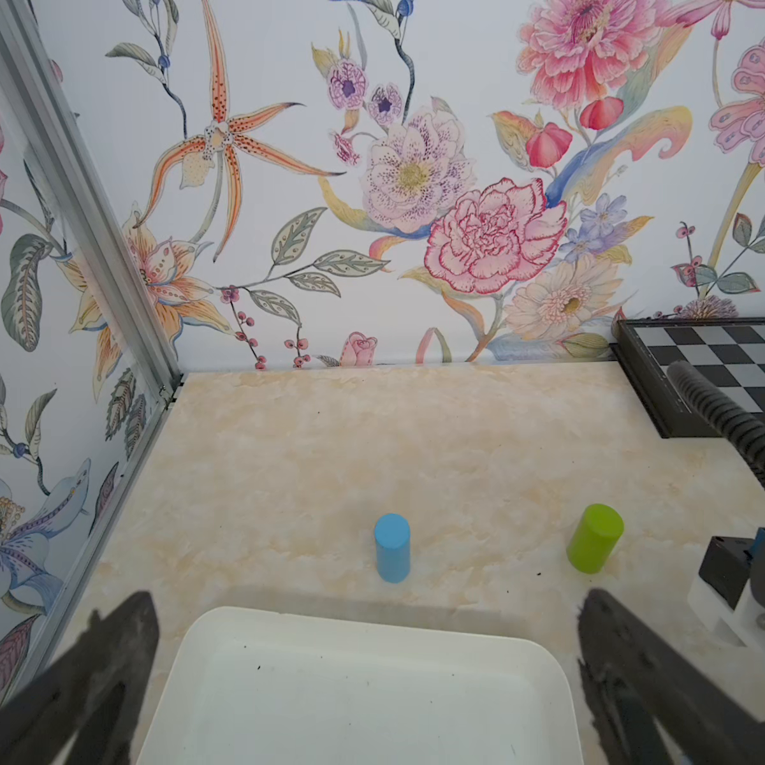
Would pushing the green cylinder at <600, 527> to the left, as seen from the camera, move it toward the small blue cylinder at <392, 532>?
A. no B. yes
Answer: B.
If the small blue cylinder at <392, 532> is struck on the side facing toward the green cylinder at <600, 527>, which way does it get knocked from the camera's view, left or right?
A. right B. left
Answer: B.
